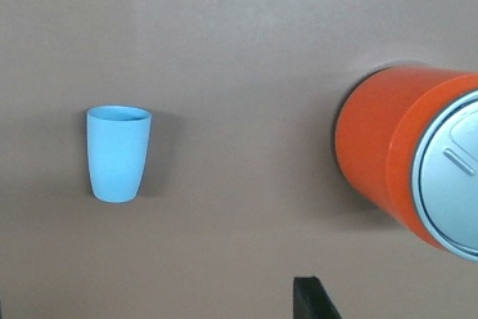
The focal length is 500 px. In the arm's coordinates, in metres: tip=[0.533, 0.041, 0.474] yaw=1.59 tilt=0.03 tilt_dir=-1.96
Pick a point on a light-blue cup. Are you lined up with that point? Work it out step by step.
Light-blue cup: at (116, 127)
Spot straight below the gripper: (178, 113)
Offset right in the picture: about -0.071 m
Offset up in the picture: about -0.009 m
Picture right, in the arm's axes = (cos(yaw), sin(yaw)) = (cos(1.59), sin(1.59)) = (-0.019, 1.000)
Picture up, in the arm's axes = (-sin(yaw), cos(yaw)) = (-1.000, -0.019)
Move = offset right * picture right + offset up * picture up = -0.071 * (-0.019, 1.000) + (-0.009) * (-1.000, -0.019) = (0.010, -0.071) m
New position = tip + move = (0.533, 0.041) + (0.010, -0.071) = (0.543, -0.030) m
Distance to move = sqrt(0.010^2 + (-0.071)^2) = 0.072 m
Lined up (within 0.02 m)? 0.072 >= 0.02, so no
